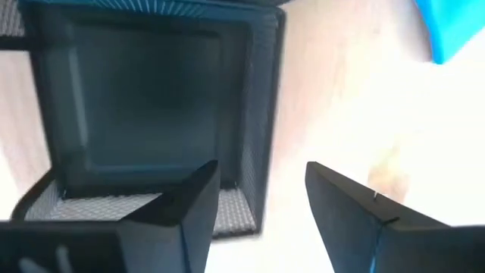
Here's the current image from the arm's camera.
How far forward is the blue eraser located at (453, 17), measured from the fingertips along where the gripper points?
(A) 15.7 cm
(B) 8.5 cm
(B)
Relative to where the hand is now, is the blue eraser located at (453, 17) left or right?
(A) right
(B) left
(A)
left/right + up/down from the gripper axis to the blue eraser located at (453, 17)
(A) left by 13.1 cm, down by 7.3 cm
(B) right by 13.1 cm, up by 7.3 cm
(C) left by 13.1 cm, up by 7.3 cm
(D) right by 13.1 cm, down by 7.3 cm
(B)
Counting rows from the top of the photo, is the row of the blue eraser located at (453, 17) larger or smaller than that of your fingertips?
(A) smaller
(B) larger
(A)
